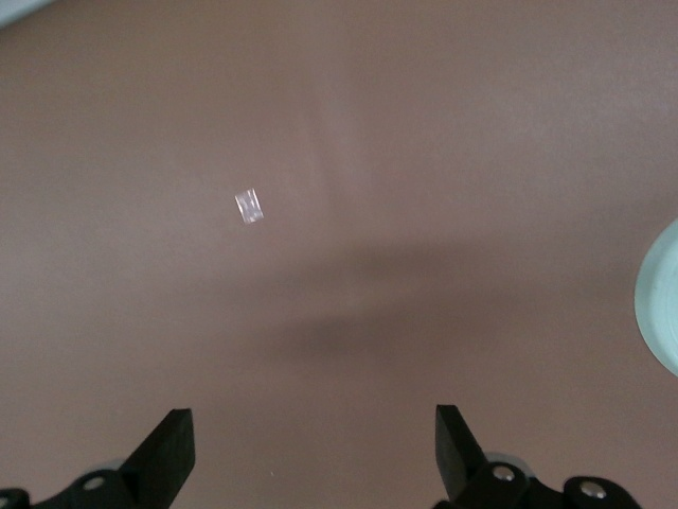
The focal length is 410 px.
distance from camera to the spot at pixel 429,310? In centimeters, please. 40.1 cm
Can you estimate how far the spot at pixel 429,310 is from the spot at pixel 214,350? In centimeters, please. 25.3 cm
Where along the depth axis is the spot at pixel 6,172, counting from the camera? In centimeters, please. 52.0 cm
What is the distance between the camera and the spot at pixel 32,434? In centimeters, please. 59.3 cm
How far from the camera would you say the spot at pixel 277,41 is? In centimeters, please. 39.6 cm
What distance is the spot at pixel 214,350 from the camera at? In centimeters, please. 47.9 cm
Along the viewing direction, how far away is the spot at pixel 236,130? In centimeters, please. 42.3 cm
